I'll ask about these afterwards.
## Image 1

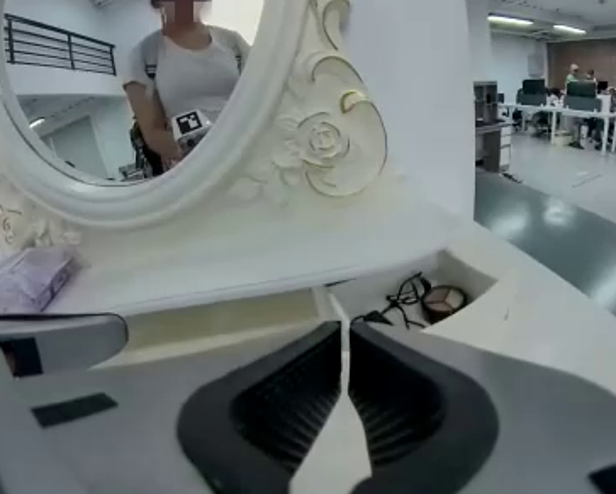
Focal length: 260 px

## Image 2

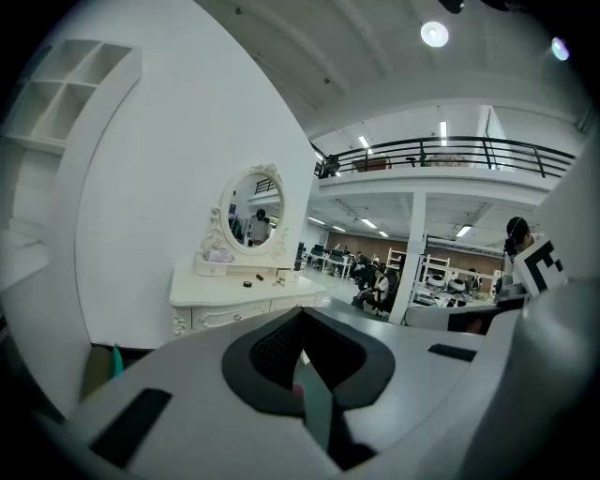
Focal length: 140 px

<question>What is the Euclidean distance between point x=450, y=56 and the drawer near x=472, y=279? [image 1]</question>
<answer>roughly 32.0 centimeters</answer>
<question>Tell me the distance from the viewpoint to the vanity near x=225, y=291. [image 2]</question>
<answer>It's 62.2 centimeters away.</answer>
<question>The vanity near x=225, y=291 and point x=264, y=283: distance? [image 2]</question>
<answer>That's roughly 28.4 centimeters.</answer>
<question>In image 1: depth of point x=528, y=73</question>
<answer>That's 283.2 centimeters.</answer>
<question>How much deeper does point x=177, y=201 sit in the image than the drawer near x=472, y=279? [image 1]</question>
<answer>The gap is 7.6 centimeters.</answer>
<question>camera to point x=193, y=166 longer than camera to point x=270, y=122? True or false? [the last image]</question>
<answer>false</answer>
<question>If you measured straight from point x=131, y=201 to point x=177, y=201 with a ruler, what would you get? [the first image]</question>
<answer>Straight line: 6.1 centimeters.</answer>
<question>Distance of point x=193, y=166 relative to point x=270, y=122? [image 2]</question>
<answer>Straight line: 70.4 centimeters.</answer>
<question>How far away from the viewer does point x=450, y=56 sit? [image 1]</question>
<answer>I'd say 27.2 centimeters.</answer>
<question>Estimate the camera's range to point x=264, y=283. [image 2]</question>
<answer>The camera is 86.9 centimeters from point x=264, y=283.</answer>
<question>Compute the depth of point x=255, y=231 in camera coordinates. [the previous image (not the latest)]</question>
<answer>The camera is 34.0 centimeters from point x=255, y=231.</answer>
